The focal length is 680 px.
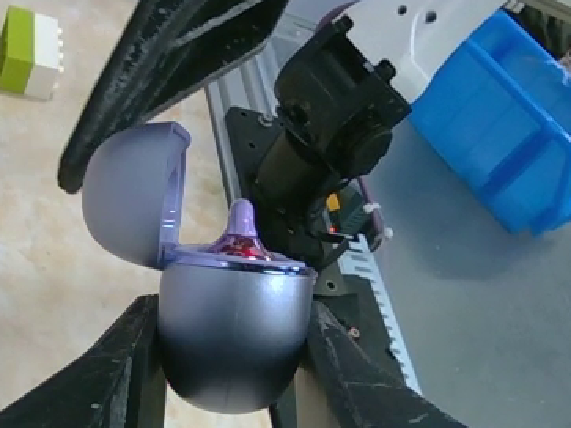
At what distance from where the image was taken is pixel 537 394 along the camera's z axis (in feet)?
1.89

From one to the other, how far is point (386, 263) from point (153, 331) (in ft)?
1.58

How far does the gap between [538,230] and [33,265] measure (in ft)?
1.65

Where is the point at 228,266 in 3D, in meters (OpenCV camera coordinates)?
(-0.009, 0.009, 0.110)

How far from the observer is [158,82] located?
0.510 ft

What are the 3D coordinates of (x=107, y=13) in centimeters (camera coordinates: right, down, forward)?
(-16.8, -18.8, 63.1)

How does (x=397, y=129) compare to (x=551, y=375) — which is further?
(x=397, y=129)

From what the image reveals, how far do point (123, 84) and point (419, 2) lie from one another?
0.35 metres

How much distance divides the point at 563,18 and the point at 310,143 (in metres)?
1.10

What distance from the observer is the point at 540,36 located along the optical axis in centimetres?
145.6

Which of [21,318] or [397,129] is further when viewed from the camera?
[397,129]

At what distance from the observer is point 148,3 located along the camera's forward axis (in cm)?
13.9

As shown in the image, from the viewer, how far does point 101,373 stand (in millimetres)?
96

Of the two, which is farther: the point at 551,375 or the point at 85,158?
the point at 551,375

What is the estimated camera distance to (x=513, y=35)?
31.99 inches

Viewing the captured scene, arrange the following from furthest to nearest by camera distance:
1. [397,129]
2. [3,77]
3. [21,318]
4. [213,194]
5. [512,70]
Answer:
[512,70]
[397,129]
[213,194]
[3,77]
[21,318]

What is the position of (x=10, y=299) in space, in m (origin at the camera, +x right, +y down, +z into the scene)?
(-0.161, 0.050, 0.384)

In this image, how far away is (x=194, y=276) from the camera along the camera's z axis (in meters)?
0.11

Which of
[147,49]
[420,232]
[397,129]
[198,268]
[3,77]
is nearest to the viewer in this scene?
[198,268]

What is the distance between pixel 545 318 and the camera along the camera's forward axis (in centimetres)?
65.9

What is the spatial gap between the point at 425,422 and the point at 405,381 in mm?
439

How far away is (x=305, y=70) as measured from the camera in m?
0.47
